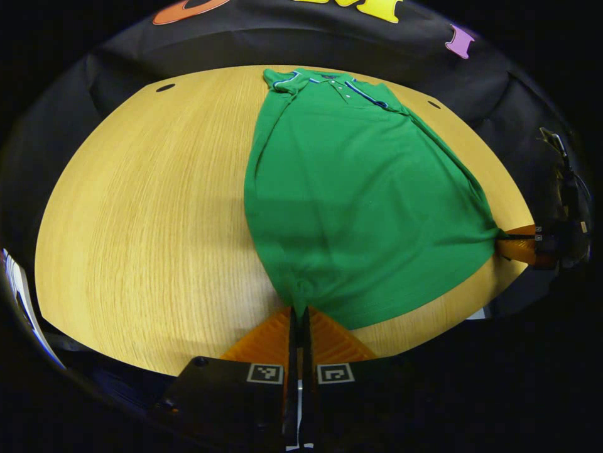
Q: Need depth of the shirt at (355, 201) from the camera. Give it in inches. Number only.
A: 7.0
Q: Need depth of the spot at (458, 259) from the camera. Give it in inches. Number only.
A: 6.5
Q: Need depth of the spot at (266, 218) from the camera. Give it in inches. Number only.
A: 6.3
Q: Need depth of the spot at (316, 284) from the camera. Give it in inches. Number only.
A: 5.5
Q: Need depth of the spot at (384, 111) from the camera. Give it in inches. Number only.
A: 11.7
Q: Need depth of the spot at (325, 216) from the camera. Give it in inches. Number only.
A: 6.6
